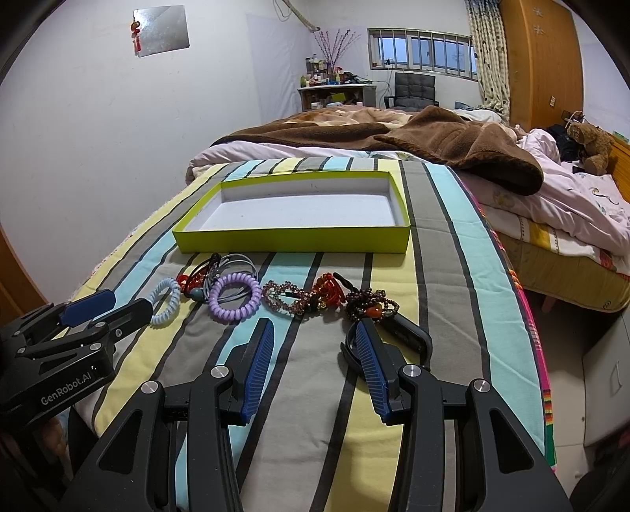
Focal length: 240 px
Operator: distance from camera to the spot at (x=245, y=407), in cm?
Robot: 6.7
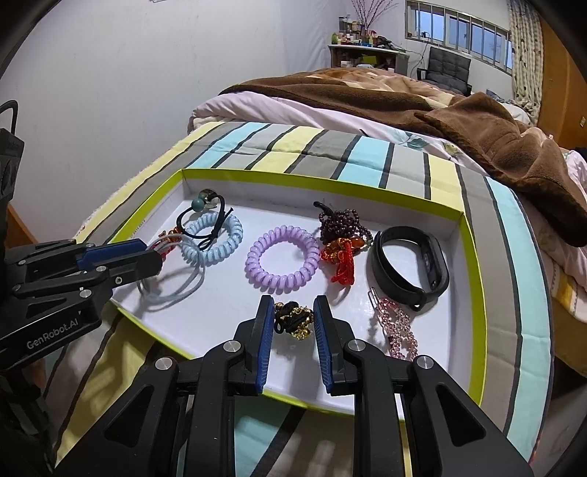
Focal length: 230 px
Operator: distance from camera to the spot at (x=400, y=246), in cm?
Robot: 16.5
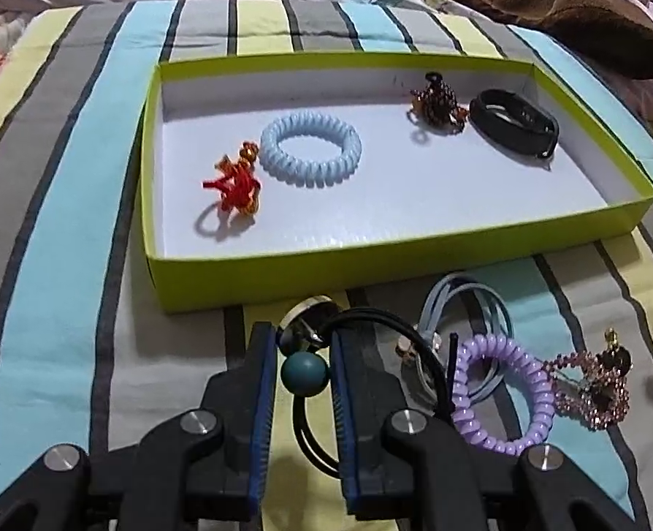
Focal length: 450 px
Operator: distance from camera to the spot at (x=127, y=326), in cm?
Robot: 16.5
